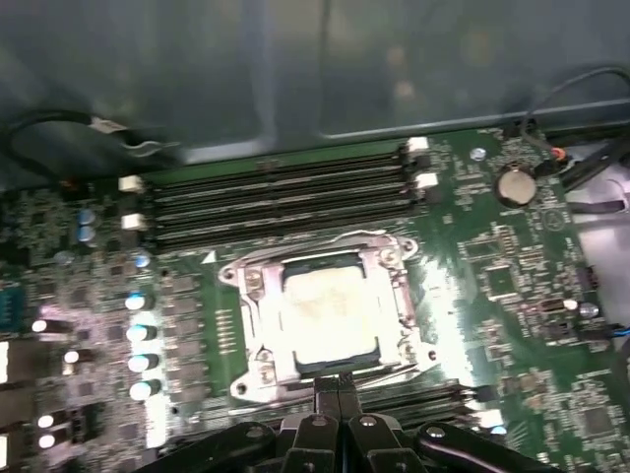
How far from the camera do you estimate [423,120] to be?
0.697ft

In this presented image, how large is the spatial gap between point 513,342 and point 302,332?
107mm

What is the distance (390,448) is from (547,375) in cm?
14.2

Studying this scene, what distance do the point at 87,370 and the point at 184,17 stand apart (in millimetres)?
161

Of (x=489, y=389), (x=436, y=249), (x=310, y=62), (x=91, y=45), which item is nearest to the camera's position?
(x=91, y=45)

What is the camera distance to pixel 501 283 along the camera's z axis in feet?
0.67

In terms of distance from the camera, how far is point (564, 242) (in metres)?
0.21

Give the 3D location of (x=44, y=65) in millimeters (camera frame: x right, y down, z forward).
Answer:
(-94, -61, 135)

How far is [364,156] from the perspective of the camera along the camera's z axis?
0.703 ft

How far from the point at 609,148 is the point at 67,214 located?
12.31 inches

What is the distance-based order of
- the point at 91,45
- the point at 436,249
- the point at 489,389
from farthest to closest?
the point at 436,249
the point at 489,389
the point at 91,45

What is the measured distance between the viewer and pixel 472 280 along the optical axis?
0.20 meters

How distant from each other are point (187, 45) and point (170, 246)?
0.10 metres

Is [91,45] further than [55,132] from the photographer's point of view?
No

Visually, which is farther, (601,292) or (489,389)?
(601,292)

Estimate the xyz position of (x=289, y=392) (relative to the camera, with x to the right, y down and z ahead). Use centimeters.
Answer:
(-1.1, 7.2, 18.5)

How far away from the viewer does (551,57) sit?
17.5 cm

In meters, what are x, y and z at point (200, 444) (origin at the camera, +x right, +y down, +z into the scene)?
(-0.027, 0.049, 0.094)

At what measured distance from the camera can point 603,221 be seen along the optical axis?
0.23 metres

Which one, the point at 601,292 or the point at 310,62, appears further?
the point at 601,292

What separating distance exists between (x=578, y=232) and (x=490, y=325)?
0.288 ft

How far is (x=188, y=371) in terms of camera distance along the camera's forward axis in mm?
182

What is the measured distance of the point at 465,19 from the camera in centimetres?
14.3
